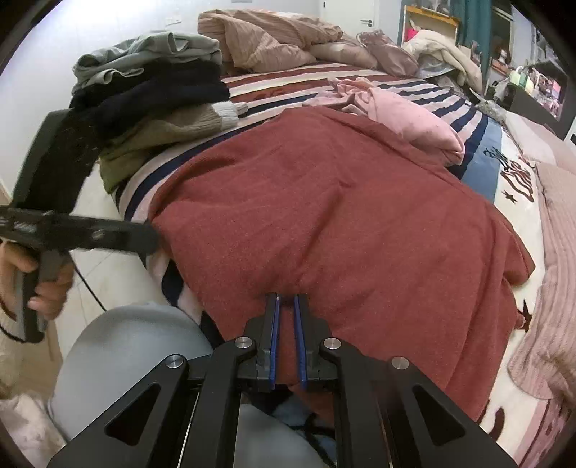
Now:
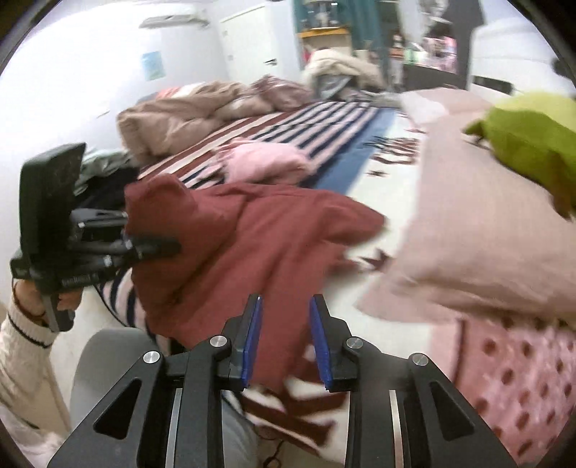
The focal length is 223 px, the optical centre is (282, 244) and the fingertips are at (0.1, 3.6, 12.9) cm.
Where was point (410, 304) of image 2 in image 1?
[536, 378]
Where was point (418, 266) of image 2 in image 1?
[558, 345]
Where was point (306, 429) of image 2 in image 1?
out of view
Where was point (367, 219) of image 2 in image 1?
[525, 261]
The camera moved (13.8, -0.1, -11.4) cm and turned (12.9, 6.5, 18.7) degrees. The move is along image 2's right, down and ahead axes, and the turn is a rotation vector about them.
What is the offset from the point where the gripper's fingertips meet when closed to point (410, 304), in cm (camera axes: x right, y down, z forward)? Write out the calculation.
Same point in image 1: (536, 378)
Lens distortion: too large to triangulate
Depth: about 18.5 cm
Right of the camera: about 12.5 cm
Down from the camera: about 5.8 cm
From the fingertips = (right, down, depth) - fingertips = (12.5, 5.8, 18.5) - (0.1, 3.6, 12.9) = (12.4, 2.2, 5.6) cm
Between the fingers? no
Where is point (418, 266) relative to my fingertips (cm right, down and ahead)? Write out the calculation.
Same point in image 1: (558, 345)
Lens distortion: too large to triangulate
Depth: about 18.8 cm
Right of the camera: about 13.3 cm
Down from the camera: about 2.1 cm
From the fingertips = (right, down, depth) - fingertips = (13.3, 2.1, 18.8) - (0.1, 3.6, 12.9) = (13.2, -1.5, 5.9) cm
Between the fingers? no
